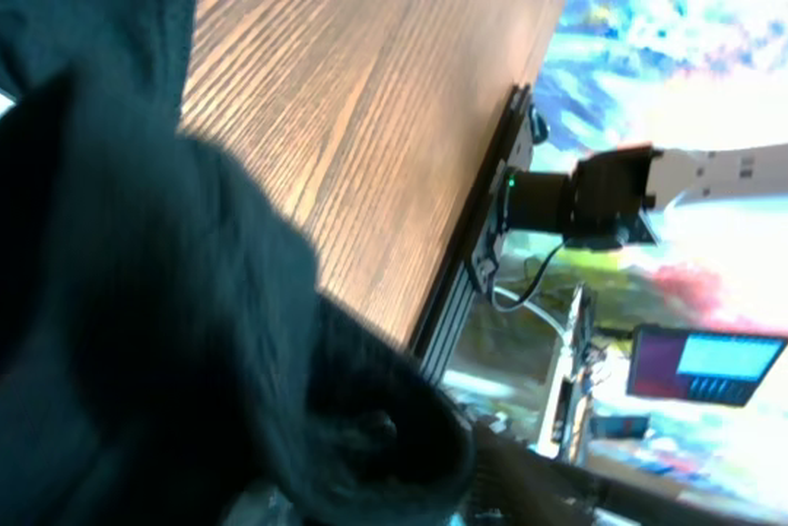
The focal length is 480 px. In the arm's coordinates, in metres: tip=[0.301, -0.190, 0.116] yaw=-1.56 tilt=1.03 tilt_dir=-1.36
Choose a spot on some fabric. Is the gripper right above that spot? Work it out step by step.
Fabric: at (70, 228)
Where the gripper would land: (59, 303)
Gap right in the picture ≈ -0.012 m (measured in the arm's xy plane; from this camera angle, the point appears right of the landing spot)
Gap up in the picture ≈ 0.033 m
Picture right, in the arm's axes = (cos(yaw), sin(yaw)) = (cos(-1.56), sin(-1.56)) = (0.011, -1.000)
Picture up, in the arm's axes = (-sin(yaw), cos(yaw)) = (1.000, 0.011)
Move = gap right × picture right + gap up × picture up = -0.012 × (0.011, -1.000) + 0.033 × (1.000, 0.011) = (0.033, 0.012) m
New position = tip + move = (0.301, -0.190) + (0.033, 0.012) = (0.334, -0.178) m
Distance to move = √(0.033² + 0.012²) = 0.035 m
Lined up (within 0.02 m)? 0.035 ≥ 0.02, so no
